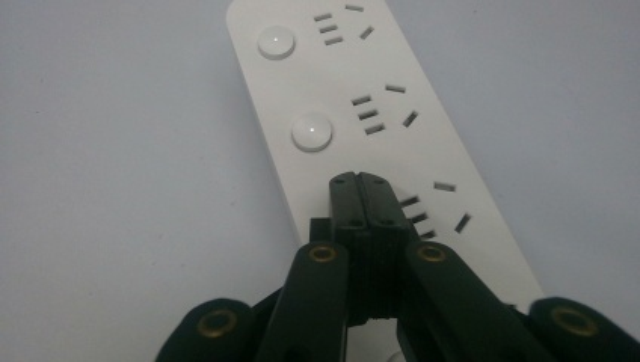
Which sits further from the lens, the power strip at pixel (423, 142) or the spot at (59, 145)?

The spot at (59, 145).

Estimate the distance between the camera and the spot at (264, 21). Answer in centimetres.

13.3cm.

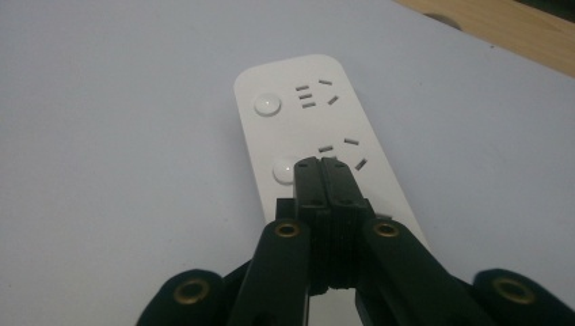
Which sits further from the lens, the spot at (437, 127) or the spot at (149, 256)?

The spot at (437, 127).

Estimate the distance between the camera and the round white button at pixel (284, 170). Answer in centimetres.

14.5cm.

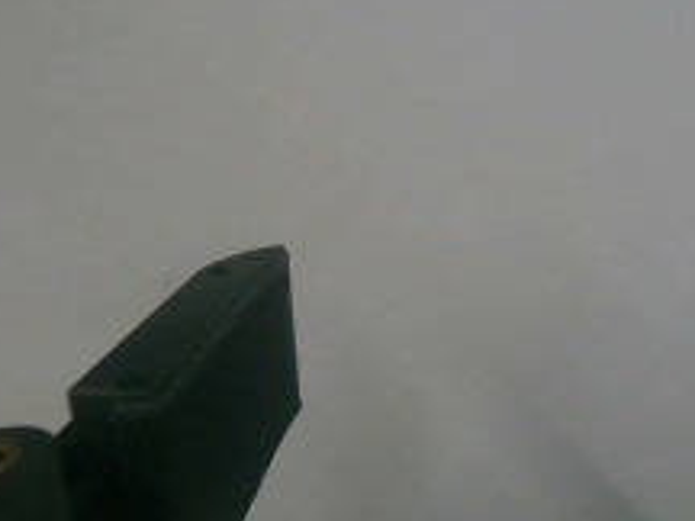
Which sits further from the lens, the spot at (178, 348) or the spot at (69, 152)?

The spot at (69, 152).

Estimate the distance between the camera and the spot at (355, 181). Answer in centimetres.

18.8cm.

